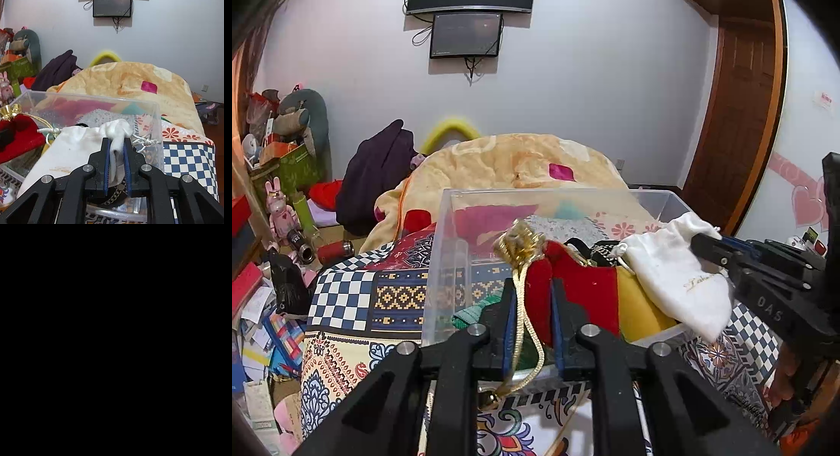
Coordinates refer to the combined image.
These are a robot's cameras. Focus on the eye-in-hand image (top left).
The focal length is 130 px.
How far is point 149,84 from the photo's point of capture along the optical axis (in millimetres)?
663

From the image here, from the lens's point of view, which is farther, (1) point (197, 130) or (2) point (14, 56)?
(2) point (14, 56)

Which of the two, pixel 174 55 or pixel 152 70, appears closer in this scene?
pixel 152 70

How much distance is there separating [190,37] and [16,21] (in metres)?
2.308

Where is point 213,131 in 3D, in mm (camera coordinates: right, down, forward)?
(1090, 218, 1123)

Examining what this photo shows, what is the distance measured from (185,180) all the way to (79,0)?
1.677 metres

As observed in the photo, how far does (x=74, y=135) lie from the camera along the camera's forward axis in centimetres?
14.5

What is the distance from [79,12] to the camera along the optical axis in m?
1.163

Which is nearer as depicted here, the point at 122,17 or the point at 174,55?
the point at 122,17

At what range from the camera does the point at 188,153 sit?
0.199 meters

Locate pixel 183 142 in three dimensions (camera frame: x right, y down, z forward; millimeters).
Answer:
(134, 57, 220)

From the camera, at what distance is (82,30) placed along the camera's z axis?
50.61 inches

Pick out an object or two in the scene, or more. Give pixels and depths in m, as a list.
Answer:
- peach blanket (128, 81): 0.673 m
- white drawstring pouch (73, 150): 0.131 m

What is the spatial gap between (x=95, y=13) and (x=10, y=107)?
138.3 centimetres

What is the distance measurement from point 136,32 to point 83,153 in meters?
1.443

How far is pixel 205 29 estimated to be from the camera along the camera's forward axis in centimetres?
101.1

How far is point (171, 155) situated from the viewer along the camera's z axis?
20.2 centimetres

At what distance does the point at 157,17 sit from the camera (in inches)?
42.58
